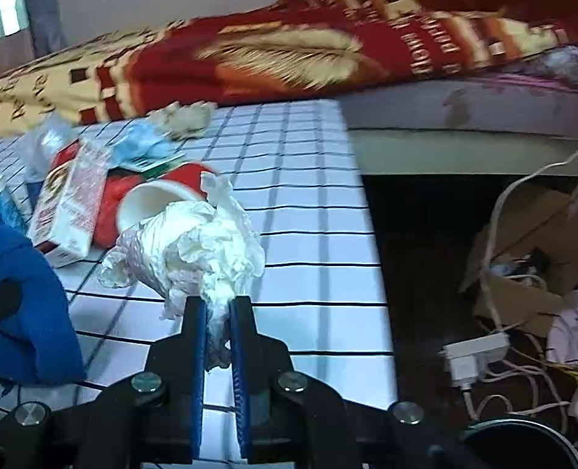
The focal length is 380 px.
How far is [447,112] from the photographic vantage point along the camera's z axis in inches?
25.77

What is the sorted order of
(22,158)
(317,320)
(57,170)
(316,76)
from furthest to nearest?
(316,76)
(22,158)
(57,170)
(317,320)

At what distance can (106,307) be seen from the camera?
0.240 m

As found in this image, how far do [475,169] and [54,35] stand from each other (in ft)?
7.544

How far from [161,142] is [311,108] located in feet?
0.962

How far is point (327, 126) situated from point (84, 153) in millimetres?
326

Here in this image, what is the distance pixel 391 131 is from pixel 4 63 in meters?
2.971

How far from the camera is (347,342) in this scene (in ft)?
0.694

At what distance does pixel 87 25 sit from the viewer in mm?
1767

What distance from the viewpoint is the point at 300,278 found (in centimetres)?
25.8

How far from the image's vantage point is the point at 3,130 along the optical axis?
629mm

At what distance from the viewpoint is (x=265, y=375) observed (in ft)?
0.284

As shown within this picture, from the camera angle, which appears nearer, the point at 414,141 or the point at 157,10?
the point at 414,141

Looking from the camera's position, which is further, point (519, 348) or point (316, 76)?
point (519, 348)

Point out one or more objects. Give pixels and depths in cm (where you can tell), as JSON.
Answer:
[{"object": "crumpled white tissue wad", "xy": [194, 254]}, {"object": "white black-gridded desk", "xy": [300, 180], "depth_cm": 37.5}]

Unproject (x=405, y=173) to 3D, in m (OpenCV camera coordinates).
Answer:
(0.245, -0.120, 0.747)

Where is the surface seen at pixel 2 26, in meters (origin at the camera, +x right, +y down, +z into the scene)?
(-2.074, -1.583, 1.883)

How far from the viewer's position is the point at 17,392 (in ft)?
0.589
